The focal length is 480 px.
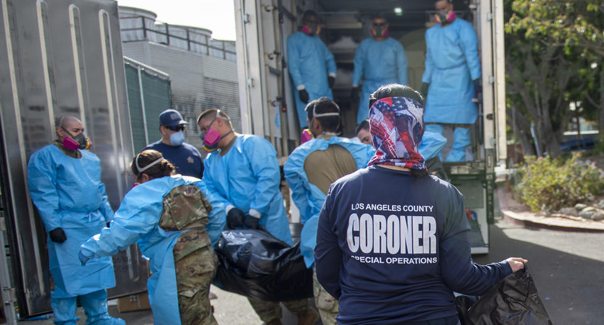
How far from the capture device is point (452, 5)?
6254 millimetres

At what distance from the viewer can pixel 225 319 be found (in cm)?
419

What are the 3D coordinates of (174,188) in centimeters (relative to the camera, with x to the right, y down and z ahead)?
(-76, 15, 285)

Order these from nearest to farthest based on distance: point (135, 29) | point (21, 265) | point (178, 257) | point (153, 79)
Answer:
point (178, 257), point (21, 265), point (153, 79), point (135, 29)

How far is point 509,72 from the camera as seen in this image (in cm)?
1455

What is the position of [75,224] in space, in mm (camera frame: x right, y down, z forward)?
(-1721, 468, 3617)

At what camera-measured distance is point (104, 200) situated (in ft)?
13.0

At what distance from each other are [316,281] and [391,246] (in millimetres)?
1321

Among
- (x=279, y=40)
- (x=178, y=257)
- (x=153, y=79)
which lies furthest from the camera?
(x=153, y=79)

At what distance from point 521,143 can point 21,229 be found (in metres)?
18.8

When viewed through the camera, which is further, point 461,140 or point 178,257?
point 461,140

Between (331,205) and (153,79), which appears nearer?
(331,205)

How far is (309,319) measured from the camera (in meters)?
3.70

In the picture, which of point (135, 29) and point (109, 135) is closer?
point (109, 135)

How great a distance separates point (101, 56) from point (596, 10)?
32.0 ft

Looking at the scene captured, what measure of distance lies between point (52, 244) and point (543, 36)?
12.9 metres

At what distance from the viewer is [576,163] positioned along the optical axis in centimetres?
826

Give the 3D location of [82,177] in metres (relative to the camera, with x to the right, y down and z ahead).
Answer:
(-1.70, 0.12, 3.69)

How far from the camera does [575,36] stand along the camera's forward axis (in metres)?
9.33

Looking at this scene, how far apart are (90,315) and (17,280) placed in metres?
0.60

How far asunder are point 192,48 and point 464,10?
10.4 meters

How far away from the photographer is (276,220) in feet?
12.1

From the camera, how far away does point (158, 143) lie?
4.38 metres
